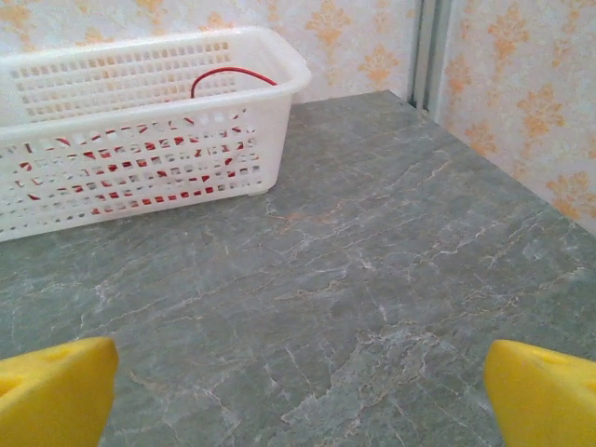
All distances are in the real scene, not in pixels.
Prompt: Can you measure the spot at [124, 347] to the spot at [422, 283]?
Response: 19.0 centimetres

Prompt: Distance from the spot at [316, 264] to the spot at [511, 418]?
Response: 18.2 centimetres

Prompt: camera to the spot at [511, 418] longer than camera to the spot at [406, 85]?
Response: nope

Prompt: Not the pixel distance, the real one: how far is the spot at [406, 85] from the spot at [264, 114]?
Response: 36.1 centimetres

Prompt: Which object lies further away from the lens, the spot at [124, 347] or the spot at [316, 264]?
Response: the spot at [316, 264]

